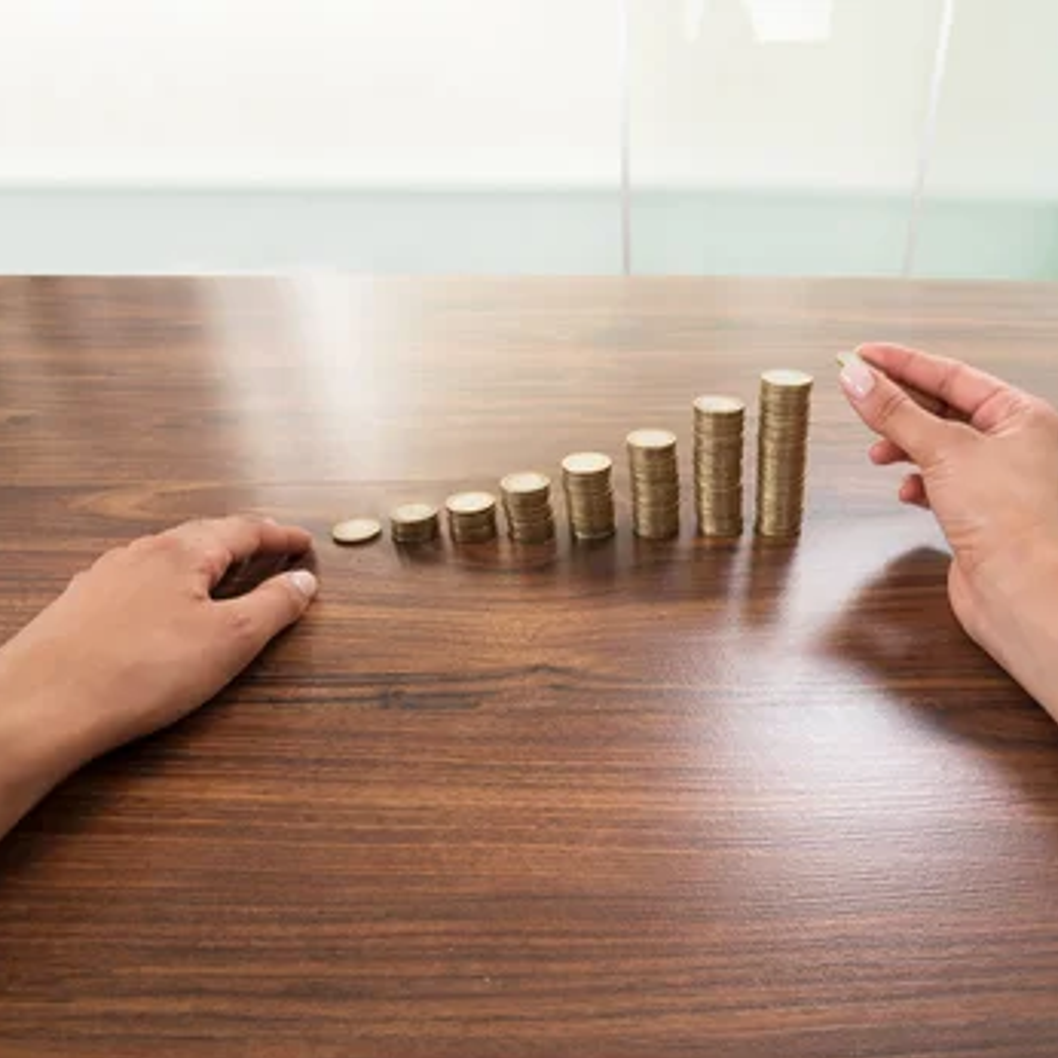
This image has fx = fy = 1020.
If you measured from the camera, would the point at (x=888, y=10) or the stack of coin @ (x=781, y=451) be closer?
The stack of coin @ (x=781, y=451)
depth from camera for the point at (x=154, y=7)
About 5.9 ft
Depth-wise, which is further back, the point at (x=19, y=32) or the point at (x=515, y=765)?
The point at (x=19, y=32)
